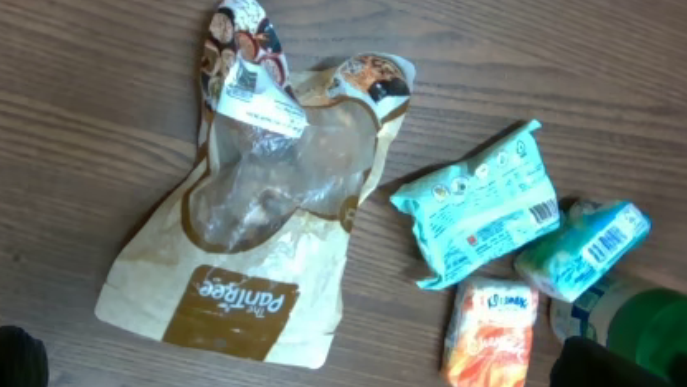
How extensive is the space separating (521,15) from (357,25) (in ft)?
0.392

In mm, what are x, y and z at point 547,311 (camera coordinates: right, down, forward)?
(150, 87, 417)

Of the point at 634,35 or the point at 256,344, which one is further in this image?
the point at 634,35

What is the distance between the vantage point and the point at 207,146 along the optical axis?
1.042 feet

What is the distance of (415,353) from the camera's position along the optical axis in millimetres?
392

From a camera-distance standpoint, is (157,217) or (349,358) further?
(349,358)

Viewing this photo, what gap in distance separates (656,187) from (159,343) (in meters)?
0.380

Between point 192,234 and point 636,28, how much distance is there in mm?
350

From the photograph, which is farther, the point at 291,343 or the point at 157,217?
the point at 291,343

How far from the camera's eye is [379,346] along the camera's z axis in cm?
38.4

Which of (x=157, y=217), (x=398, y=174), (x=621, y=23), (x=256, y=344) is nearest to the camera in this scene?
(x=157, y=217)

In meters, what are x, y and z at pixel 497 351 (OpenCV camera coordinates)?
(0.103, 0.106, 0.378)

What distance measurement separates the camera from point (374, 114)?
1.057 feet

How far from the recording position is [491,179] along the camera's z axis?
1.190 ft

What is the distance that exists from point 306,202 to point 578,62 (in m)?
0.229

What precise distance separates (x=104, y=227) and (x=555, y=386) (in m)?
0.293

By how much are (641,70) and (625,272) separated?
5.98 inches

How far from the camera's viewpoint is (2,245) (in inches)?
12.25

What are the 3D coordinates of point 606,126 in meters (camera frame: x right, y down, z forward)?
(0.193, -0.050, 0.411)

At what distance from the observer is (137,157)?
32.6 cm

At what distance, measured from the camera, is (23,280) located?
31.7cm

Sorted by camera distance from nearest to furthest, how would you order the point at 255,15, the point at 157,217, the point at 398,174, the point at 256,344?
1. the point at 255,15
2. the point at 157,217
3. the point at 256,344
4. the point at 398,174

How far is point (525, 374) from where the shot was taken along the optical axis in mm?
388
